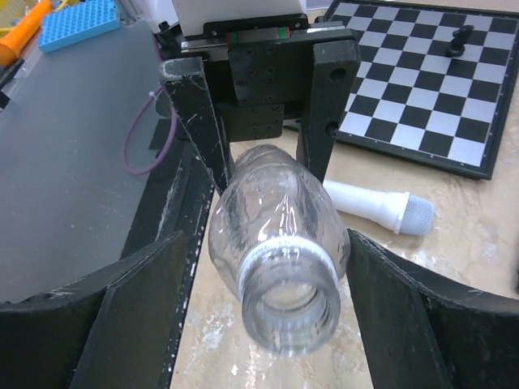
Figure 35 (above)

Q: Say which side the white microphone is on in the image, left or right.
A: Right.
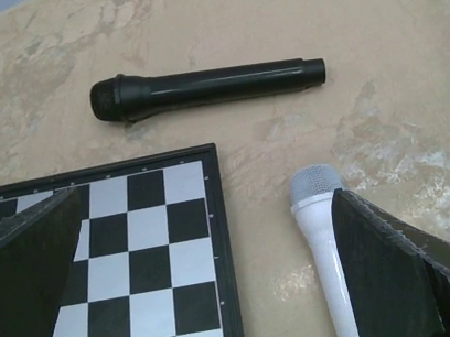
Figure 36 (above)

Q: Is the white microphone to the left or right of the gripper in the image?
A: Right.
